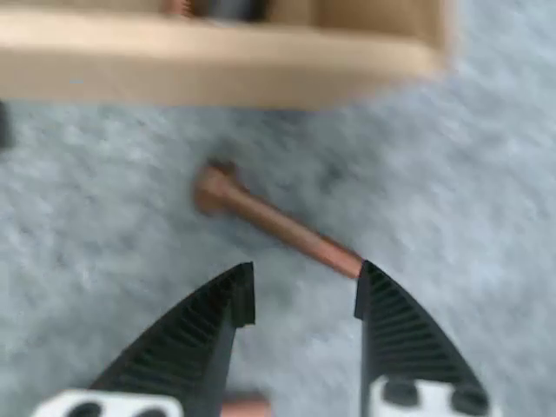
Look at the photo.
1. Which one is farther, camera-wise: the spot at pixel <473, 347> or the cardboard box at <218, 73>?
That would be the spot at pixel <473, 347>.
